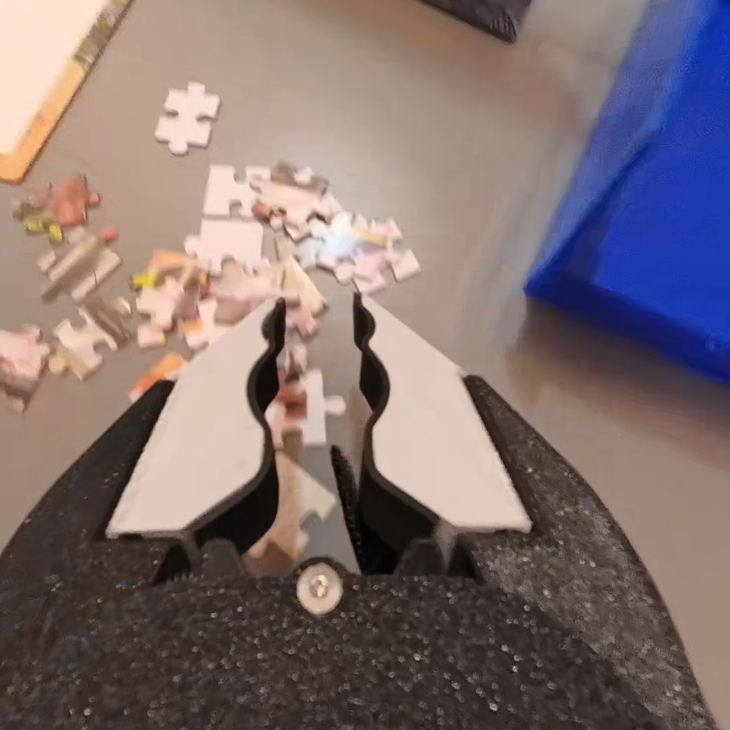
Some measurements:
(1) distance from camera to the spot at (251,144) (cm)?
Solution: I'd say 21.2cm.
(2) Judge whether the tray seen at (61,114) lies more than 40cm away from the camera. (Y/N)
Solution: N
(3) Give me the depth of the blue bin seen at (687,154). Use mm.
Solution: Around 227mm.
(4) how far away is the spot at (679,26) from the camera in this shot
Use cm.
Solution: Looks like 13.2cm.
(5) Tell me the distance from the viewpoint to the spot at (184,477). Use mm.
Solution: That's 69mm.
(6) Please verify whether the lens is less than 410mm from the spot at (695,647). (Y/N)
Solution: Y
